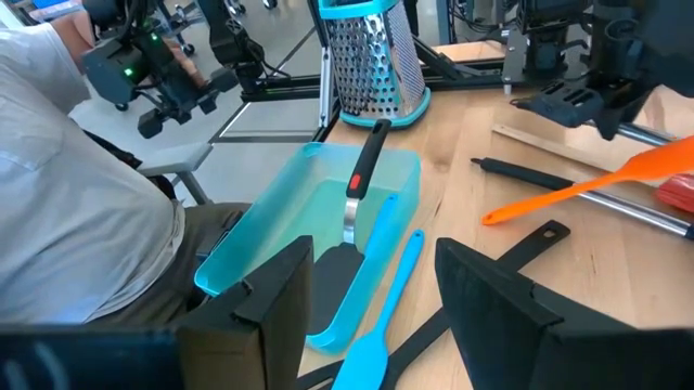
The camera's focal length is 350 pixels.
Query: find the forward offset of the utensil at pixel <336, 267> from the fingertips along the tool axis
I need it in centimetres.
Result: About 26.4 cm along the axis.
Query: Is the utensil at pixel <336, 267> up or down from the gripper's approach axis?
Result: In the end effector's frame, pointing straight at the utensil at pixel <336, 267> requires the gripper to move down.
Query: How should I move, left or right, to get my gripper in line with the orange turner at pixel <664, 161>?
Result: Right, I think.
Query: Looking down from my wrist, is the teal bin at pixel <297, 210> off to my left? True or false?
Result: true
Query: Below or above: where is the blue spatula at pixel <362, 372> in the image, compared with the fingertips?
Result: In the image, the blue spatula at pixel <362, 372> is below the fingertips.
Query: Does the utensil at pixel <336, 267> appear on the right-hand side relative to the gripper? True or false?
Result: false
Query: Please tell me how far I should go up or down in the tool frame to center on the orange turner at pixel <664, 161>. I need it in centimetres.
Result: For the arm to point straight at the orange turner at pixel <664, 161>, its up/down shift in the gripper's frame is 2.6 cm down.
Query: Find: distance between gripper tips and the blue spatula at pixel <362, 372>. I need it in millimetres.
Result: The blue spatula at pixel <362, 372> is 254 mm away.
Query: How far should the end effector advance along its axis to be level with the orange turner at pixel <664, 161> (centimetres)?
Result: Close to 20.0 cm.
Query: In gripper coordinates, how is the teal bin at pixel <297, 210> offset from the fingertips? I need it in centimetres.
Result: The hand-frame displacement from the fingertips to the teal bin at pixel <297, 210> is 8.3 cm left, 15.3 cm down and 38.6 cm forward.
